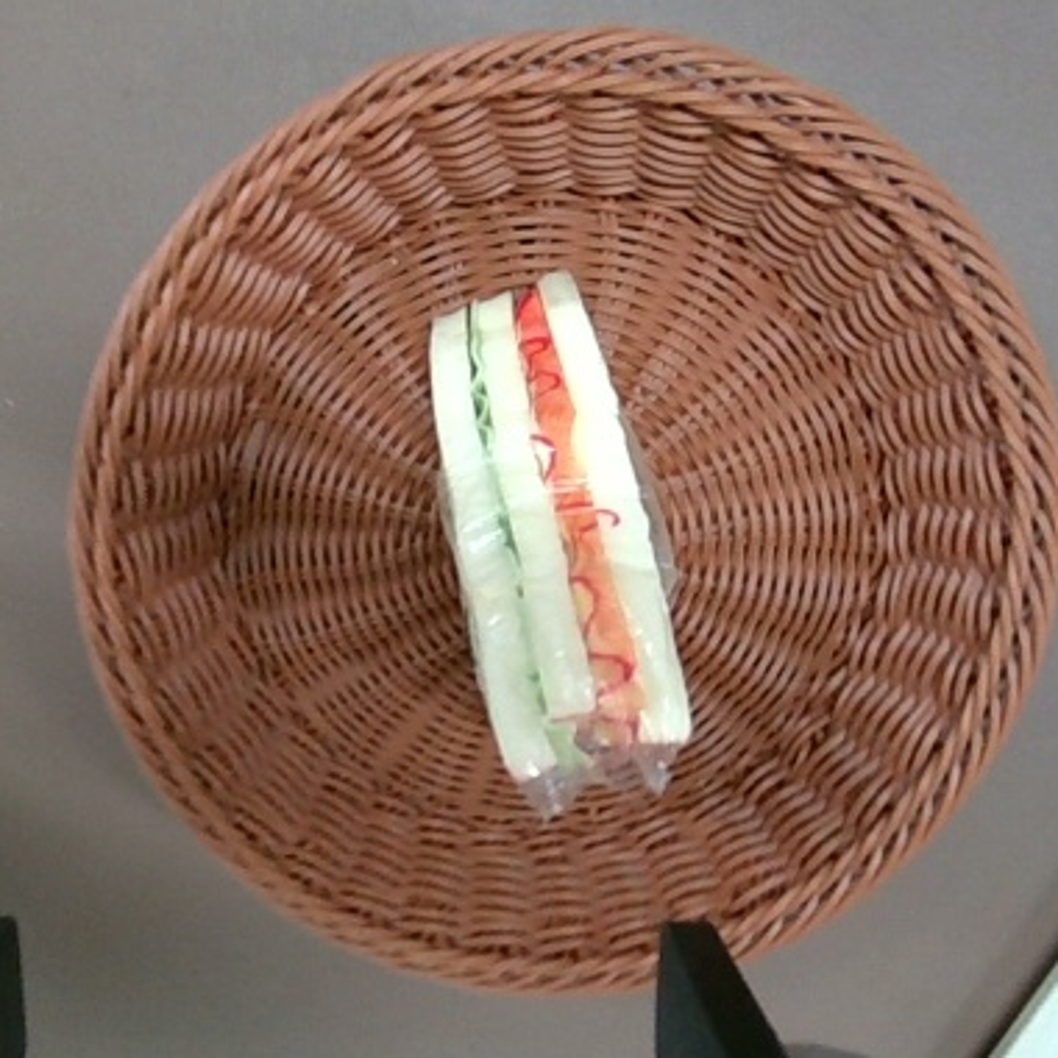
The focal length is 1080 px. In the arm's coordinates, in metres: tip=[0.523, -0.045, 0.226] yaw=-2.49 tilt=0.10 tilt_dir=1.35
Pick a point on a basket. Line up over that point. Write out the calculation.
Basket: pixel (814, 327)
Where the gripper would land: (433, 606)
Error right in the image ≈ 0.120 m
Error up in the image ≈ 0.092 m
Image right, in the arm's axes = (cos(yaw), sin(yaw)) = (cos(-2.49), sin(-2.49)) = (-0.795, -0.606)
Image up, in the arm's axes = (-sin(yaw), cos(yaw)) = (0.606, -0.795)
Move = error right × image right + error up × image up = 0.120 × (-0.795, -0.606) + 0.092 × (0.606, -0.795) = (-0.040, -0.146) m
Goal = tip + move = (0.523, -0.045) + (-0.040, -0.146) = (0.483, -0.191) m
Length of the move = √((-0.040)² + (-0.146)²) = 0.151 m
Lined up already (within 0.02 m)? 0.151 ≥ 0.02, so no
